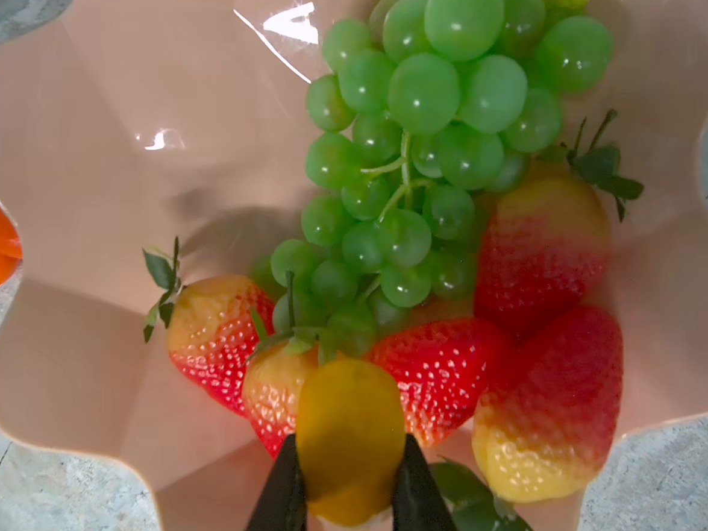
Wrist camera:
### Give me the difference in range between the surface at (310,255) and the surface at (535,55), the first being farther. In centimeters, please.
4.8

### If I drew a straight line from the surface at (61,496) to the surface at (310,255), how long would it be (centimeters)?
19.1

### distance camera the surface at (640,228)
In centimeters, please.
13.3

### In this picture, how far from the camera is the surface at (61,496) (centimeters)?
22.3

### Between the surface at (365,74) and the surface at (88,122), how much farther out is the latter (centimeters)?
3.1

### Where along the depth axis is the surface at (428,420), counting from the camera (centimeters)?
14.3

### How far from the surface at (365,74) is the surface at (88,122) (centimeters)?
11.0

